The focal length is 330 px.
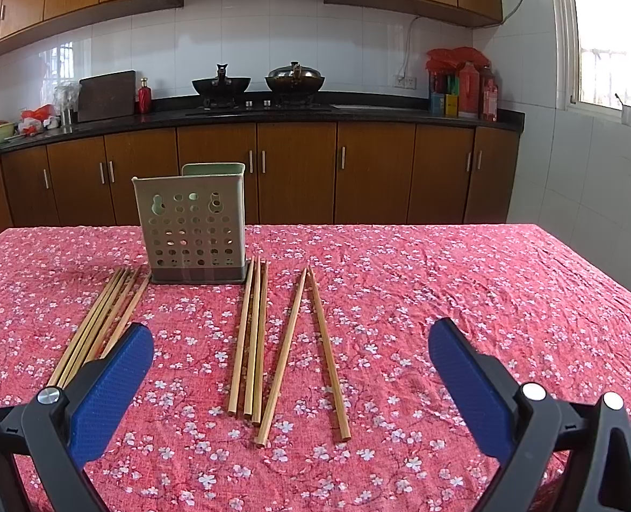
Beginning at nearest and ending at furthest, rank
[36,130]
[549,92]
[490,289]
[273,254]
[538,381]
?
1. [538,381]
2. [490,289]
3. [273,254]
4. [549,92]
5. [36,130]

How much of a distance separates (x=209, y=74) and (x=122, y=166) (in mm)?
848

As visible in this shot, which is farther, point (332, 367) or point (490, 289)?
point (490, 289)

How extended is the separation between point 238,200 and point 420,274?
0.276 metres

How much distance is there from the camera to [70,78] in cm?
156.7

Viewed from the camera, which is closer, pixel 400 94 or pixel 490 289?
pixel 490 289

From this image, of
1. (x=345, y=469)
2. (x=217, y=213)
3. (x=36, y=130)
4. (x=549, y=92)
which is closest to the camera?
(x=345, y=469)

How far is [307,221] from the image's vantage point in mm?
1736

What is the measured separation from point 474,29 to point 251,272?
2.559 meters

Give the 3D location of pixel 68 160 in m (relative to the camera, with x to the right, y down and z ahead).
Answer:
(-1.286, -0.476, 1.329)

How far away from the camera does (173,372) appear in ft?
0.925

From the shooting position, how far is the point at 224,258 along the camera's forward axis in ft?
1.353

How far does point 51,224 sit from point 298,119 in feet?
4.970

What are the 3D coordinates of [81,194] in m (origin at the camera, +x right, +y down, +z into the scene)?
(-1.243, -0.306, 1.428)

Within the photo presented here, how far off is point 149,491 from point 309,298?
28.8 cm

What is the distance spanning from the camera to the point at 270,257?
1.635 feet

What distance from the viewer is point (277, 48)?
1784 millimetres

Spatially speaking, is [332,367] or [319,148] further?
[319,148]

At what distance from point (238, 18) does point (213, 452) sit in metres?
2.208

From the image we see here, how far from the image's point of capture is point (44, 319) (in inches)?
12.16

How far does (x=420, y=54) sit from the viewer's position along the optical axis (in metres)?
1.929

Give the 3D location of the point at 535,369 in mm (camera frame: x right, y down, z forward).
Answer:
(239, 128, 288)

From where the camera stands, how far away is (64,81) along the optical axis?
156.4 centimetres
